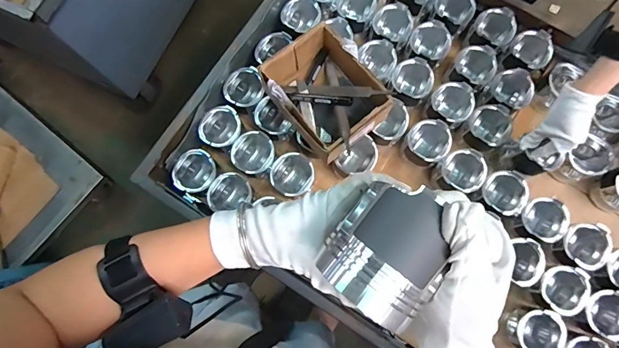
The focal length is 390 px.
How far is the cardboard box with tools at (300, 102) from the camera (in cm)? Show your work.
Edges: (290, 43), (361, 138)
Physical size ≈ 22.1 cm
Apparent size = sqrt((361 - 290)^2 + (138 - 43)^2) = 119 px
Distance from the camera = focal length * physical size / apparent size = 390 * 22.1 / 119 = 72.4 cm
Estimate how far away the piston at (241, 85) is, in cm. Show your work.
Edges: (222, 90), (264, 90)
Physical size ≈ 8.9 cm
Apparent size = 264 - 222 = 42 px
Distance from the camera = focal length * physical size / apparent size = 390 * 8.9 / 42 = 82.6 cm
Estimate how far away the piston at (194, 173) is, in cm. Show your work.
Edges: (171, 171), (216, 171)
Physical size ≈ 9.1 cm
Apparent size = 216 - 171 = 45 px
Distance from the camera = focal length * physical size / apparent size = 390 * 9.1 / 45 = 78.9 cm
